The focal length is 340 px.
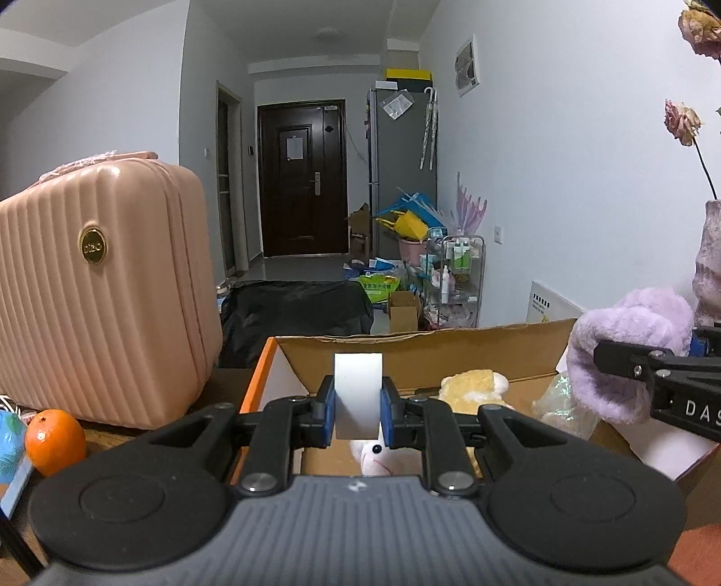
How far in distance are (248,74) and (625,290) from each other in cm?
456.1

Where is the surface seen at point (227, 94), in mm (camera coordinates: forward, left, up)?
(2842, 1367, 2153)

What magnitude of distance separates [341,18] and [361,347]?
3.557m

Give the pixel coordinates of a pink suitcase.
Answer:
[99,288]

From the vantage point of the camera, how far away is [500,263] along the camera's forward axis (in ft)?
5.233

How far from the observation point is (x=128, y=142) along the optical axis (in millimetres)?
1946

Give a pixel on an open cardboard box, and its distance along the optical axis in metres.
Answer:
[451, 347], 0.310 metres

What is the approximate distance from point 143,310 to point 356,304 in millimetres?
826

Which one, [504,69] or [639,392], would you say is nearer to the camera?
[639,392]

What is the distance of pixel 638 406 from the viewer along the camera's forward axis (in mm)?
136

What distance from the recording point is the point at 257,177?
164.75 inches

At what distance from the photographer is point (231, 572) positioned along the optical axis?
3.4 centimetres

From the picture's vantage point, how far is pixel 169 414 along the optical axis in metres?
0.237

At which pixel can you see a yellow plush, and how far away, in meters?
[473,383], 0.244 meters

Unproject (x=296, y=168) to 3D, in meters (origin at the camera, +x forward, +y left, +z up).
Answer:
(4.223, 0.834, 1.777)

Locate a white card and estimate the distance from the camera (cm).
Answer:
[358,392], 13.5 cm

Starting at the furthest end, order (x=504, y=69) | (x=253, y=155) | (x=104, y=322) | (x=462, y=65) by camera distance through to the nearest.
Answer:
(x=253, y=155) → (x=462, y=65) → (x=504, y=69) → (x=104, y=322)

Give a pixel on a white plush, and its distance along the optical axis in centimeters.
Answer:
(374, 455), 20.5 centimeters

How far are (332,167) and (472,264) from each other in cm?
307.2

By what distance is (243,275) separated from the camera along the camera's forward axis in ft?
11.890

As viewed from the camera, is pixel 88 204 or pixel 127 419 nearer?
pixel 88 204

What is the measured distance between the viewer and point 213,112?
2581mm
